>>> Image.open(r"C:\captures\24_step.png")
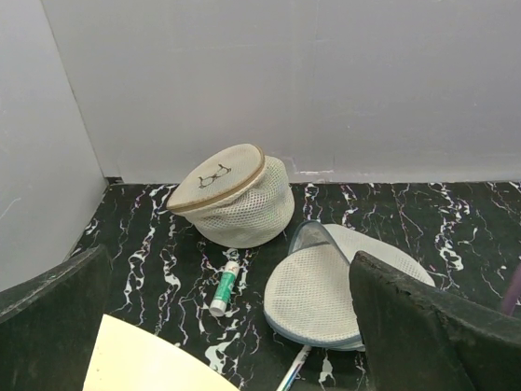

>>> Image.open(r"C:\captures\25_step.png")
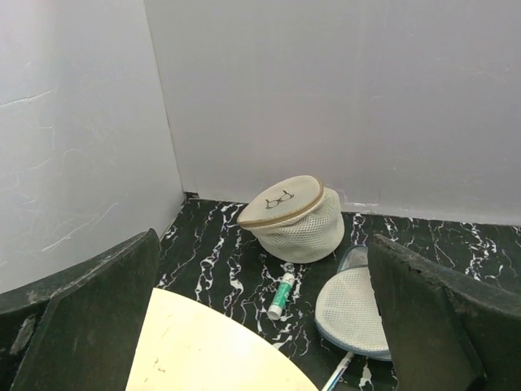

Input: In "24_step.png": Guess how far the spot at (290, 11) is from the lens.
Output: 0.596 m
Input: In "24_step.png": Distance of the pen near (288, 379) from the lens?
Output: 0.424 m
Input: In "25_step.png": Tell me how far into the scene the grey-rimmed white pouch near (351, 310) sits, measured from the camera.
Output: 0.483 m
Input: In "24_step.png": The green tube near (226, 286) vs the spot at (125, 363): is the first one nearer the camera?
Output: No
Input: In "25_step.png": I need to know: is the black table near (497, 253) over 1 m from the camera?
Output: No
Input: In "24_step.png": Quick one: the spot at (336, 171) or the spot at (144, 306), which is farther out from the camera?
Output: The spot at (336, 171)
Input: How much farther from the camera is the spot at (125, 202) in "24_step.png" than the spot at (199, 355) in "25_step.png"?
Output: 0.500 m
